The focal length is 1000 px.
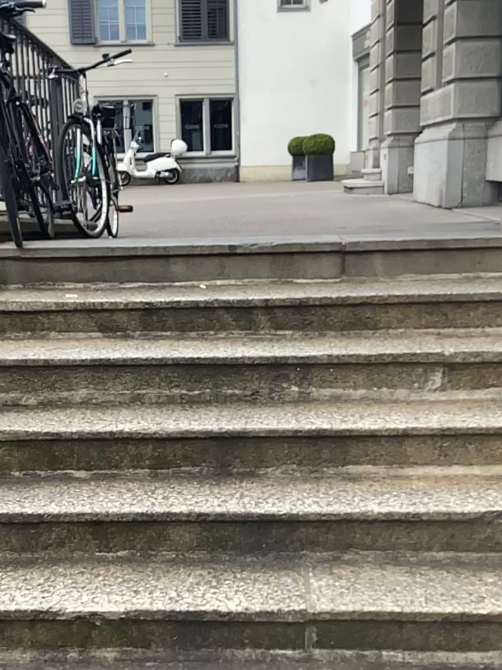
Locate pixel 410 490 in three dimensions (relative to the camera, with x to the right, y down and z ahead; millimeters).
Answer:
(497, 485, 3121)

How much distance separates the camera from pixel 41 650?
2723mm

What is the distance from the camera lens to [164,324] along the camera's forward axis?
3931mm

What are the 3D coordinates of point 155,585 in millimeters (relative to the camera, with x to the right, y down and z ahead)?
(-278, 725, 2860)

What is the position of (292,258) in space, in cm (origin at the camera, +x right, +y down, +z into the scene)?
(17, -31, 415)

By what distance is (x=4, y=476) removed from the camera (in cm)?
322

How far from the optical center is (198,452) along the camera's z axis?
11.0 feet

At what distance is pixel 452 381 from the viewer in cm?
358

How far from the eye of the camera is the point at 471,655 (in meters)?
2.68

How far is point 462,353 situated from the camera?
3.72 meters

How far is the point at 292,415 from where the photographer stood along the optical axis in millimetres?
3416

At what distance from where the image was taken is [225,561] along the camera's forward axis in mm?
2949
